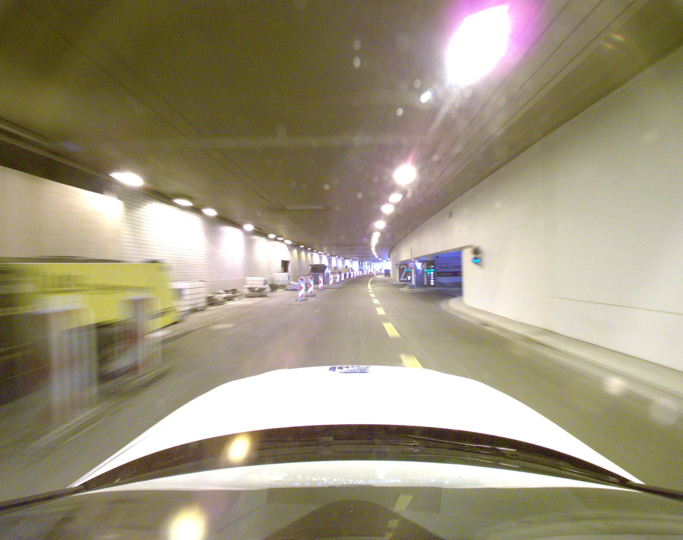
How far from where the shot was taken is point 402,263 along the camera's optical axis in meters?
29.5

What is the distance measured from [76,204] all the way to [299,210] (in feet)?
25.2

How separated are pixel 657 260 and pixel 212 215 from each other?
49.9 feet

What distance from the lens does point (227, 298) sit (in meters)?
13.1

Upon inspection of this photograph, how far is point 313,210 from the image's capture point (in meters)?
12.6

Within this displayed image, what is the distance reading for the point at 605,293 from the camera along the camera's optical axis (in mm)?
4468

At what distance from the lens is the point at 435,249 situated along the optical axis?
1367cm

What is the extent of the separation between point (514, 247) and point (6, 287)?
926 cm

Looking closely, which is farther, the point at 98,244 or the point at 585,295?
the point at 98,244

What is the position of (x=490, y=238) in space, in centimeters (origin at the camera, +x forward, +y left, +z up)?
(815, -461, 94)

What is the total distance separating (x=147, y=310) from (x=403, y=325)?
5.57 m

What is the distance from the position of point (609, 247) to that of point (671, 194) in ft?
3.53

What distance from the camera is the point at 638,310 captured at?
13.0ft

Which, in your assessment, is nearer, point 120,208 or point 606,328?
point 606,328

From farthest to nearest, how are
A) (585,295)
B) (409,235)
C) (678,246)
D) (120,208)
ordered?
(409,235) > (120,208) > (585,295) > (678,246)

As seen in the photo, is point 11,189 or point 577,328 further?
point 11,189

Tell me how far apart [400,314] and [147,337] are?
6927 mm

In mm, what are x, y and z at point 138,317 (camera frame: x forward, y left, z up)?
(3532, 2863, -662)

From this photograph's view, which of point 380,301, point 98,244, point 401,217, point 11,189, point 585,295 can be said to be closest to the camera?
point 585,295

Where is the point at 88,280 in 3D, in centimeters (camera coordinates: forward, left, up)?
(352, 355, -16)

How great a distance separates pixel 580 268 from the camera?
495cm

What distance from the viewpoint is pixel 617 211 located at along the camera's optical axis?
13.9 ft

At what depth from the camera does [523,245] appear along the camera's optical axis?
661 cm
